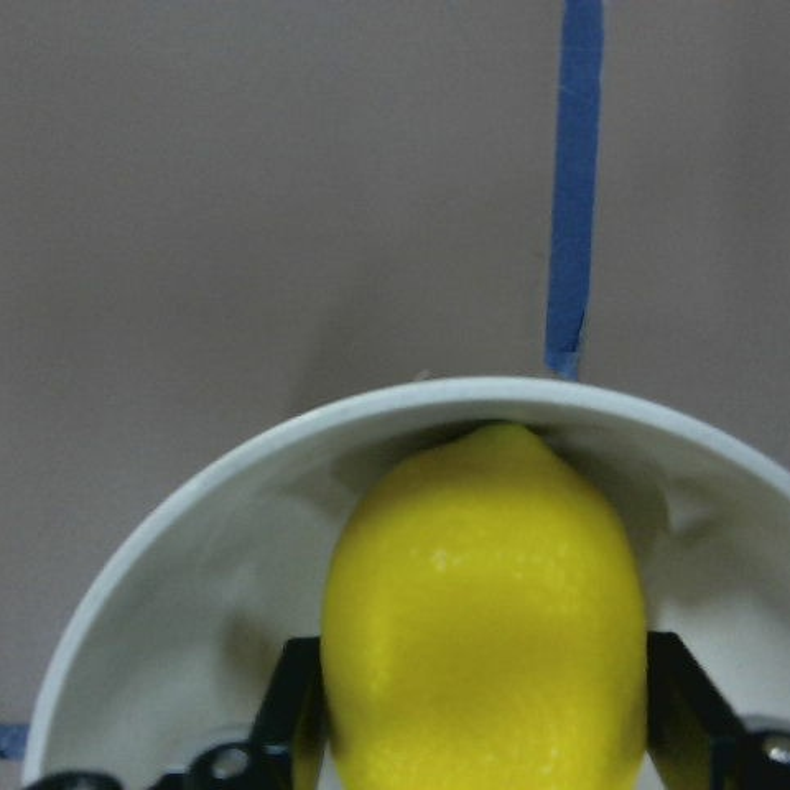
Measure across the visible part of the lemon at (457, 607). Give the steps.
Actual span ~ 6.0 cm
Edge pixels: (325, 607), (642, 607)
Span in pixels = 642 - 325 = 317 px
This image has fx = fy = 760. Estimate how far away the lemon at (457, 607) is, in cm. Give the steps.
Distance = focal length * actual span / span in pixels = 760 * 6.0 / 317 = 14.4 cm
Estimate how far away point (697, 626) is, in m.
0.186
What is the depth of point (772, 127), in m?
0.179
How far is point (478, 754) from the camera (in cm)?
13.7
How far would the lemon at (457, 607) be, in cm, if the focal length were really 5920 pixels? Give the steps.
Distance = focal length * actual span / span in pixels = 5920 * 6.0 / 317 = 112.1 cm
